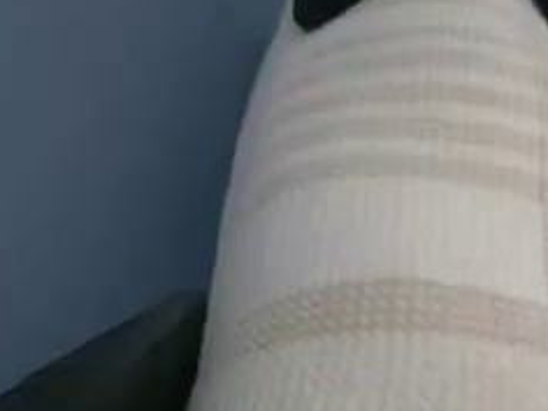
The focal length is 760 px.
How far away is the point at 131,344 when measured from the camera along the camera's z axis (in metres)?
0.086

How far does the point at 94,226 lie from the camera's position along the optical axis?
143 mm

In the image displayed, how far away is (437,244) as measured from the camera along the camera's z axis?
89 mm

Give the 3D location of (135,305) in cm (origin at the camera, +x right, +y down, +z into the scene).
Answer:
(-2.5, 1.8, 14.1)

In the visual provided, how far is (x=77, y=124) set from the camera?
149mm

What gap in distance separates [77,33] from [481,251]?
0.329 ft

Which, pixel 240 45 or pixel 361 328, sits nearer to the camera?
pixel 361 328

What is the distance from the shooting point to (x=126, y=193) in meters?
0.148

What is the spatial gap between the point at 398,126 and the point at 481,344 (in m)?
0.033

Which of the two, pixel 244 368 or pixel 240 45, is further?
pixel 240 45

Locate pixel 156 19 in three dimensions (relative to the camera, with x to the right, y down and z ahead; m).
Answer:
(-0.025, -0.040, 0.164)

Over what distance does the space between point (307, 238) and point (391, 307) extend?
0.049 ft

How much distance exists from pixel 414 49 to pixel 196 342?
0.051 metres

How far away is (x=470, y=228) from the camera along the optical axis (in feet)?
0.298

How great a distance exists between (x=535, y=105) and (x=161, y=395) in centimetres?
6.3

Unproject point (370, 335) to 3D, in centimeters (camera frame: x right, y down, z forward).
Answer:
(1.1, 1.4, 8.4)

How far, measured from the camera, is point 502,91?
0.104m

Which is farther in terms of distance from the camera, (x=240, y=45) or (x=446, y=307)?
(x=240, y=45)

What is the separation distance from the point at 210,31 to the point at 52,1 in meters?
0.033

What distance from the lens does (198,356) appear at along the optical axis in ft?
0.331

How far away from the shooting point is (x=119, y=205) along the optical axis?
0.482ft
